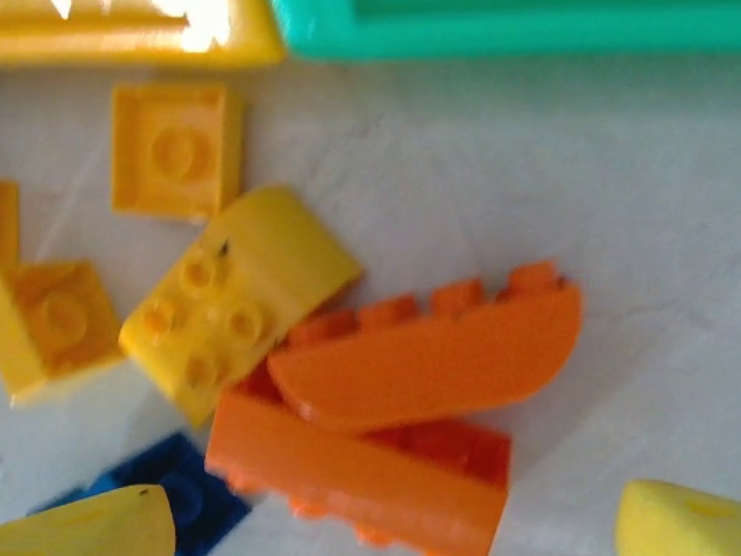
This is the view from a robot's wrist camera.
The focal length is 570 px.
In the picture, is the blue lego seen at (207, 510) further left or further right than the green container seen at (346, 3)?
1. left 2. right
1
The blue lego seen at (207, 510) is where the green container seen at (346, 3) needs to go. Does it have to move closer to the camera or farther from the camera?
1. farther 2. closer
1
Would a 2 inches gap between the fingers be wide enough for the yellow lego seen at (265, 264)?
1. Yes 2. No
1
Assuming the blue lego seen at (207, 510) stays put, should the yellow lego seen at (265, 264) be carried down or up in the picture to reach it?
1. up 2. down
2
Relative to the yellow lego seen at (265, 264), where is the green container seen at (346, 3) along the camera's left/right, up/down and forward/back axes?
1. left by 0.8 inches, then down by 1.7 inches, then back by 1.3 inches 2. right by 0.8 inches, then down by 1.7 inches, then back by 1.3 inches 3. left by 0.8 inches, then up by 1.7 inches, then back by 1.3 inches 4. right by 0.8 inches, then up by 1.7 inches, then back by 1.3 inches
4
